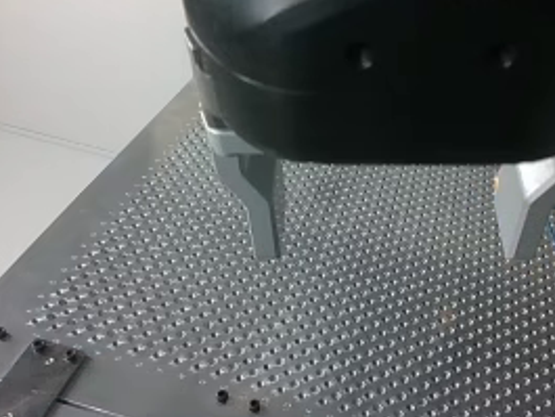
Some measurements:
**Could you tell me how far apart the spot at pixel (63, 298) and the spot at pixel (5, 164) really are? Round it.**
144 centimeters

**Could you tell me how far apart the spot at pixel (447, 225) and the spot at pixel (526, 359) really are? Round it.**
22 centimeters

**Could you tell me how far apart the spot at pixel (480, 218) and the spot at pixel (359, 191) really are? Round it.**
17 centimeters

